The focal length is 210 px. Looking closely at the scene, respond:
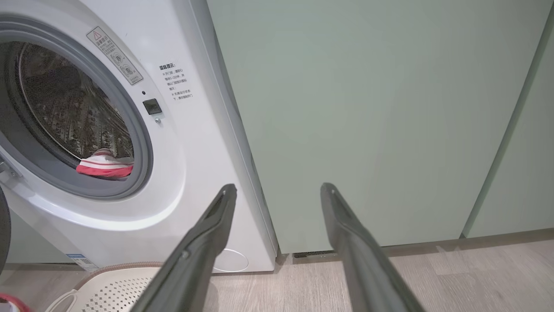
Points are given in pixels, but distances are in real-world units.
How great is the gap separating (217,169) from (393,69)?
31.3 cm

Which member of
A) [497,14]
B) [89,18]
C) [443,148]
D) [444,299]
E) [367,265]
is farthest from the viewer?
[444,299]

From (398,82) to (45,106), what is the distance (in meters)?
0.69

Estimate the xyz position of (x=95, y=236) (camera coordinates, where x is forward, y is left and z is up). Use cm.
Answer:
(52.8, 46.8, -15.9)

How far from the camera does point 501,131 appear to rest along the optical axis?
332 millimetres

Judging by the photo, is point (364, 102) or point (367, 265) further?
point (364, 102)

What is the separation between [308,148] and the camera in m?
0.36

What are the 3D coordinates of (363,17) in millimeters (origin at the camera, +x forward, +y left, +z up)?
(253, -106, 192)

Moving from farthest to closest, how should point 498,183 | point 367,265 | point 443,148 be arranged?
point 498,183, point 443,148, point 367,265

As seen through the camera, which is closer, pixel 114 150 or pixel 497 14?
pixel 497 14

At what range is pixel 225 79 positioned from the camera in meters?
0.31

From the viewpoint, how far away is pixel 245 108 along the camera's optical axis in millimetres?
326

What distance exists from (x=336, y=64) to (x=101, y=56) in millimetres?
336

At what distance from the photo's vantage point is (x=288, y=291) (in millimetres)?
556

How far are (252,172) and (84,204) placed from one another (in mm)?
429

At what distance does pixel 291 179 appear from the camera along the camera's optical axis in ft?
1.32

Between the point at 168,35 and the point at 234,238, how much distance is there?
40.2cm

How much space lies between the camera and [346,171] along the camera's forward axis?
0.39m

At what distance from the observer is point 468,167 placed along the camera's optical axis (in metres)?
0.38

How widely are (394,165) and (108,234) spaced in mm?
669

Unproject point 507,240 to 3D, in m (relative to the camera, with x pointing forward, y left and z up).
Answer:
(0.547, -0.630, -0.181)

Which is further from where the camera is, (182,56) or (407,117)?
(407,117)

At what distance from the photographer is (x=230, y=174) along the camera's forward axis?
0.39 m
